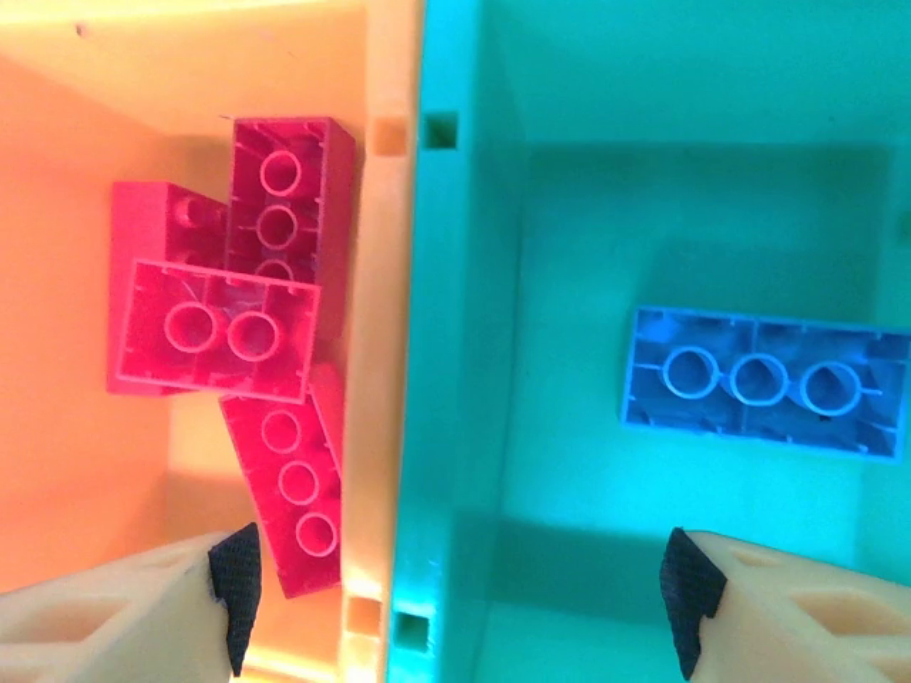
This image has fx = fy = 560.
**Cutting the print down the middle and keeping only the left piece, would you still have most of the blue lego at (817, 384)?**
no

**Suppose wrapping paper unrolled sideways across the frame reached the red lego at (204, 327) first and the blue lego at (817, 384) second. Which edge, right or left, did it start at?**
left

